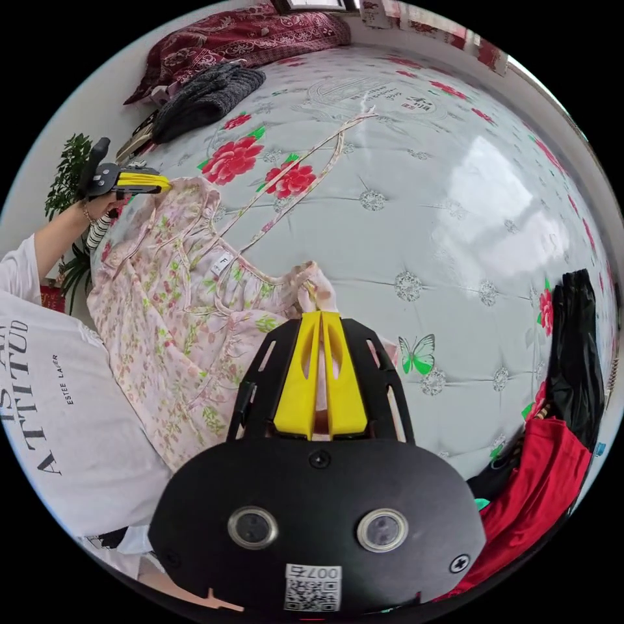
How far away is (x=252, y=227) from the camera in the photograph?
0.209 m

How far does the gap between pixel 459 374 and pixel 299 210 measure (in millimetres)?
268

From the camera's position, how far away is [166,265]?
0.227 meters

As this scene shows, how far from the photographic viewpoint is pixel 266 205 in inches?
8.18

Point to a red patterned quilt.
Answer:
(247, 32)

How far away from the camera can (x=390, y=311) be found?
6.97 inches

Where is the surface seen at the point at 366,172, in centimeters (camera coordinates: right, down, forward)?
(7.0, -19.2, 18.9)

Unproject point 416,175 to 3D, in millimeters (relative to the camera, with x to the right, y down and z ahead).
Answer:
(140, -193, 177)

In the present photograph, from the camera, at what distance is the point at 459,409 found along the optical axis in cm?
15.6

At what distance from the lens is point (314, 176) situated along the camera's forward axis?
0.199 meters

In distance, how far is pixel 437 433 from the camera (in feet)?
0.520

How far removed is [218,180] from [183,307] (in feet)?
0.705

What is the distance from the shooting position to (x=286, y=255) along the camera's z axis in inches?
7.81

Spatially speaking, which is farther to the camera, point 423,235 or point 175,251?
point 175,251

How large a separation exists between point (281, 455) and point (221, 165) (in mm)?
393

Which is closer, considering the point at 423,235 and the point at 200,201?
the point at 423,235

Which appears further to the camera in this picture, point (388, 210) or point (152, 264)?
point (152, 264)

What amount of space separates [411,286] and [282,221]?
0.544 feet

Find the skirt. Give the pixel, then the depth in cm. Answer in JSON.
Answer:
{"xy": [175, 305], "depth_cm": 22.2}
